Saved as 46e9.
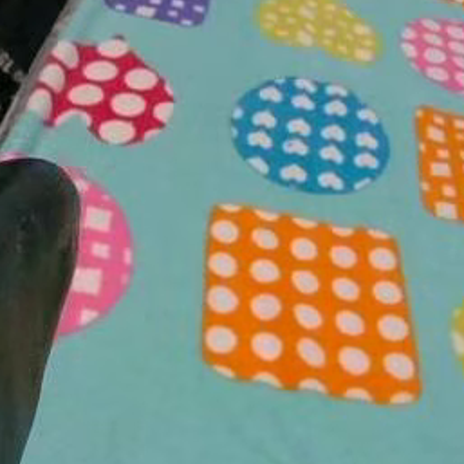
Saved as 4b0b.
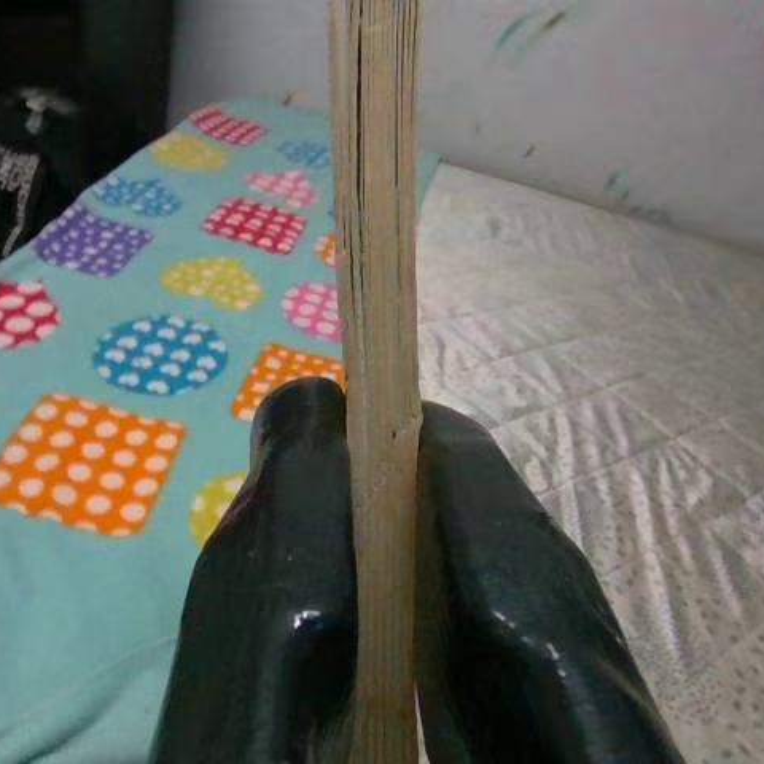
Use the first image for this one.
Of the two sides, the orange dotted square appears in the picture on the right.
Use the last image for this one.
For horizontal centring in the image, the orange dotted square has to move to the right.
